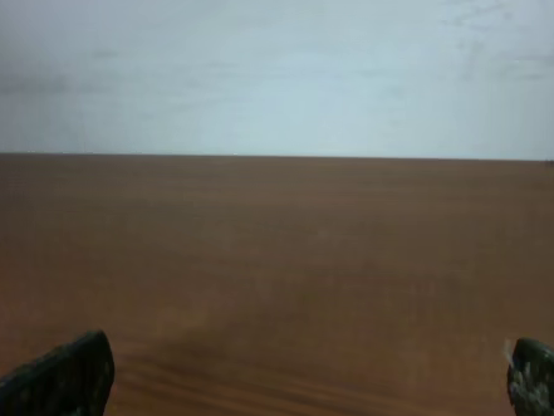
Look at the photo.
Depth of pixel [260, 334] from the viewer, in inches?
I'd say 13.7 inches.
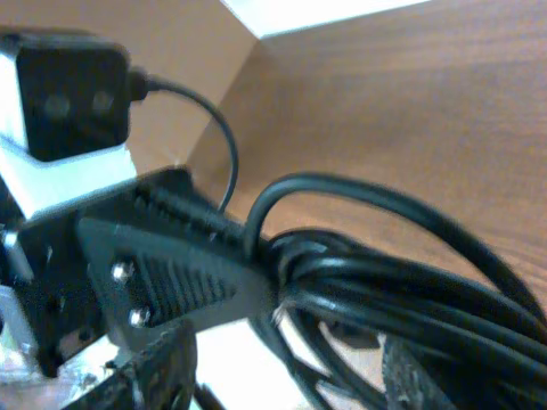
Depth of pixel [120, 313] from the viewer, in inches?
I'd say 6.0 inches.
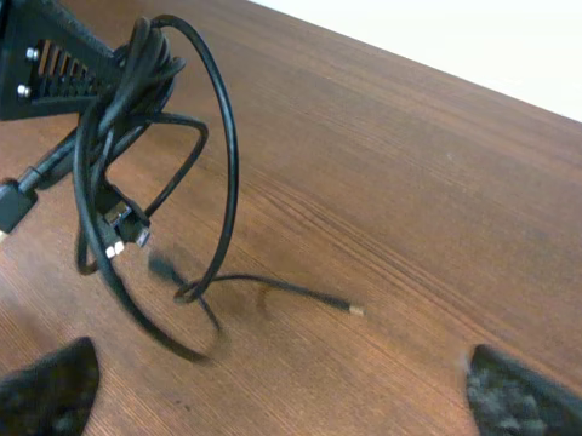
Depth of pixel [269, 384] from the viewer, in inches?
I'd say 13.3 inches.
